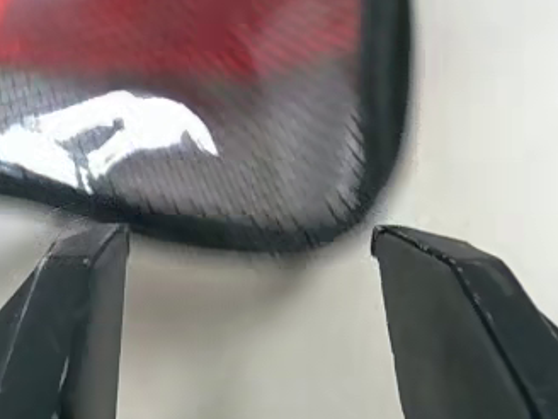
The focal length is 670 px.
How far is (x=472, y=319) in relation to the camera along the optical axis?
0.075 meters

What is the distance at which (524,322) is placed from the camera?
74 millimetres

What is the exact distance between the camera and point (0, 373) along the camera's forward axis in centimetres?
6.3

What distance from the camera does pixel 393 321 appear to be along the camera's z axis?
10.3 cm

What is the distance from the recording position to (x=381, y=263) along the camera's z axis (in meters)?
0.110

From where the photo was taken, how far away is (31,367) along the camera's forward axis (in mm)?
63

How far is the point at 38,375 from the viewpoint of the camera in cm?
6.2
